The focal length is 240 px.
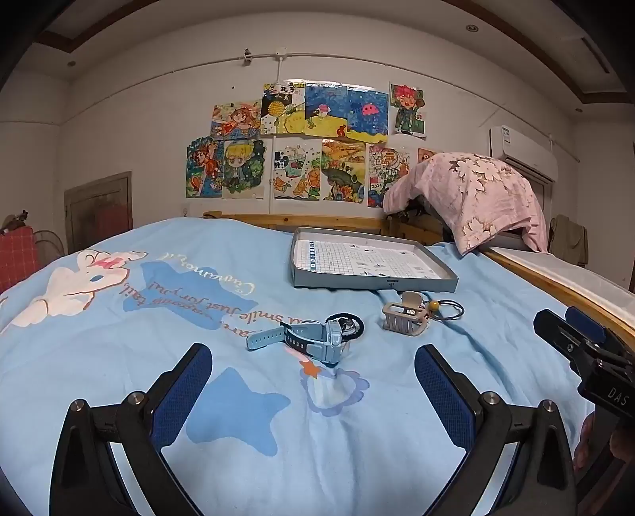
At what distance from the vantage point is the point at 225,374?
0.197 metres

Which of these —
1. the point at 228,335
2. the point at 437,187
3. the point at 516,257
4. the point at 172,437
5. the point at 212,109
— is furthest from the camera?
the point at 212,109

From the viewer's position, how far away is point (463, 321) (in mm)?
328

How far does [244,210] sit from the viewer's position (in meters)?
1.345

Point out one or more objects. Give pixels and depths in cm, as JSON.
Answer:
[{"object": "bedspread", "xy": [237, 397], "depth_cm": 17.4}, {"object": "light blue watch", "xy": [313, 341], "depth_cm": 25.5}, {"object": "pink flowered cloth", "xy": [476, 195], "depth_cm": 59.5}, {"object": "yellow bead", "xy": [435, 307], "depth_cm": 36.8}, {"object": "shallow grey tray", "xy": [373, 283], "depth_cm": 43.9}]

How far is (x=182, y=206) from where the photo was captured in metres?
1.313

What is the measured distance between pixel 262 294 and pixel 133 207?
5.037ft

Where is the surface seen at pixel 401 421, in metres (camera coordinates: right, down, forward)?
(0.068, 0.114, 0.159)

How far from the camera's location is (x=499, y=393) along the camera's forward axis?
0.577 ft

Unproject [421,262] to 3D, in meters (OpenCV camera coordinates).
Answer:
(0.283, -0.038, 0.599)

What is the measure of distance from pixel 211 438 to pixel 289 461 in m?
0.054

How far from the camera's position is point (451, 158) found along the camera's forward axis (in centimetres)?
71.5

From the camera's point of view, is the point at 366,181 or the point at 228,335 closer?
the point at 228,335

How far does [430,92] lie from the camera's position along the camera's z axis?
1113 mm

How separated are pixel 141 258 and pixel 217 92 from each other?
1.337 meters

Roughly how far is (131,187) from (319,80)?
4.582 feet

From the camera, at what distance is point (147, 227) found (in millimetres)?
531

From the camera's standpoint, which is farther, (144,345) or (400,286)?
(400,286)
